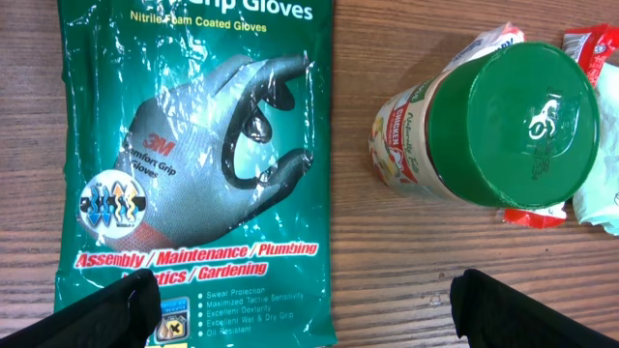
In camera coordinates, the surface at (520, 170) has a depth of twelve centimetres.
In camera coordinates, the surface at (252, 41) has a depth of sixteen centimetres.
In camera coordinates, the surface at (604, 153) has a depth of twenty-one centimetres.
In camera coordinates, the surface at (486, 115) has a depth of twelve centimetres.
In camera coordinates, the surface at (110, 101) has a depth of fifteen centimetres.
In camera coordinates, the surface at (52, 46) has a depth of fifteen centimetres.
Straight-line distance, the surface at (604, 153) to the surface at (278, 319): twenty-four centimetres.
